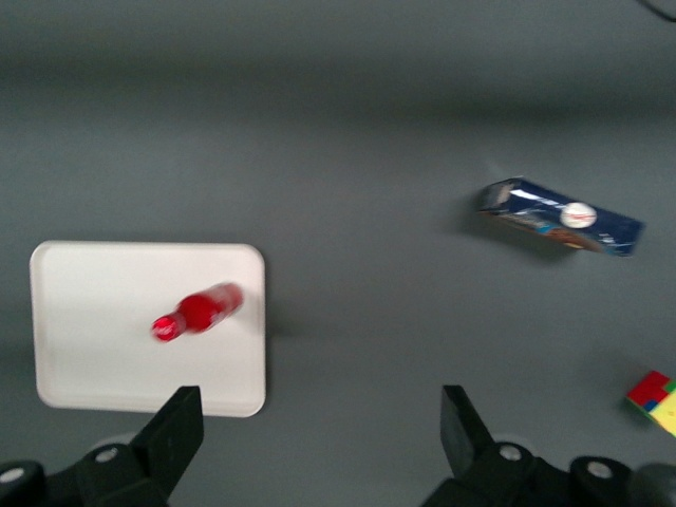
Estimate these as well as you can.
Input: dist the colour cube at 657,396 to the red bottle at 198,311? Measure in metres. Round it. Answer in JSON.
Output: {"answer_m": 0.62}
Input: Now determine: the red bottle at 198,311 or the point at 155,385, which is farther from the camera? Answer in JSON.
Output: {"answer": "point at 155,385"}
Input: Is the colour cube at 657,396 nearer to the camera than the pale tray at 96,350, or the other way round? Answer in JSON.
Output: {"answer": "colour cube"}
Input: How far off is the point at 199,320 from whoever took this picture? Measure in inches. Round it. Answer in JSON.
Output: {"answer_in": 19}
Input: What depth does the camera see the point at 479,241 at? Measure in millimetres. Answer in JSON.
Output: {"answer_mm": 597}
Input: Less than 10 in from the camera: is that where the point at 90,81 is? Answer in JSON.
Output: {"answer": false}
